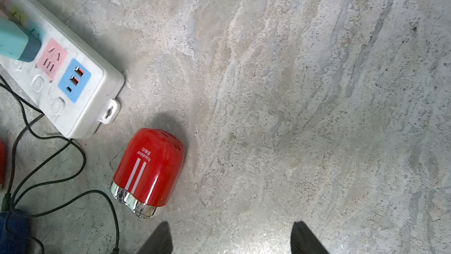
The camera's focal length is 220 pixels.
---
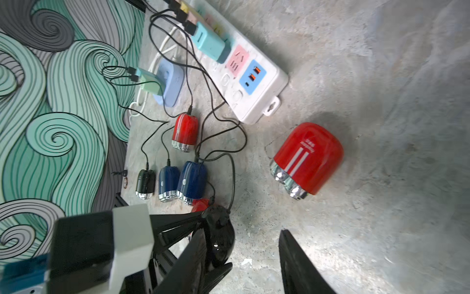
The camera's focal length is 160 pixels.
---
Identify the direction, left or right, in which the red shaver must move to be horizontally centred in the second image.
Left

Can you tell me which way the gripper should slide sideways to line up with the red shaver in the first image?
Left

